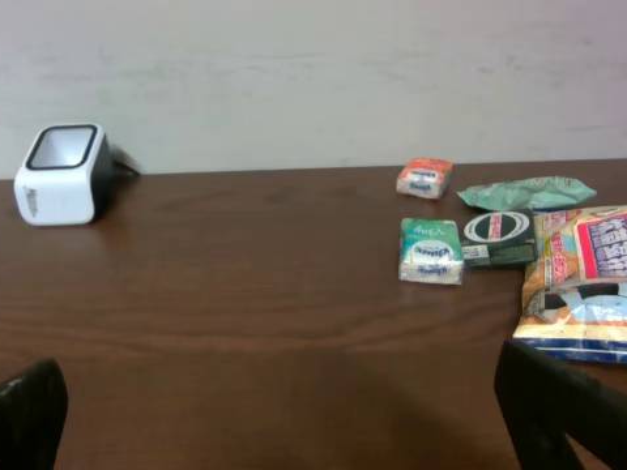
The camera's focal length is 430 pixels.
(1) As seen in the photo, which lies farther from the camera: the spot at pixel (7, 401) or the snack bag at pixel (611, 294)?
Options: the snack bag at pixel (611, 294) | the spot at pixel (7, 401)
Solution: the snack bag at pixel (611, 294)
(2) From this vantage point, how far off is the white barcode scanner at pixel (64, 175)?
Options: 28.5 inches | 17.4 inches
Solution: 17.4 inches
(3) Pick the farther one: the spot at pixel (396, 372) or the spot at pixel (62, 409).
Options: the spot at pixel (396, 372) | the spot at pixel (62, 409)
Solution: the spot at pixel (396, 372)
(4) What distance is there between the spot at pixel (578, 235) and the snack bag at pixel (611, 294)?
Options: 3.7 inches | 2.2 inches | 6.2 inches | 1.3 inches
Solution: 3.7 inches
